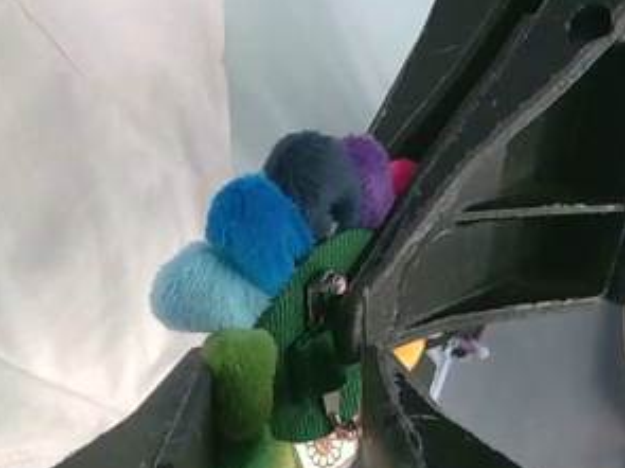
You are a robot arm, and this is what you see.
Q: camera to point (92, 316) distance pls
A: 0.314 meters
Q: does point (227, 208) sit further than 0.08 meters away from the lens
True or false?
A: True
Q: Estimate the distance between the camera and point (407, 208).
A: 0.158 meters
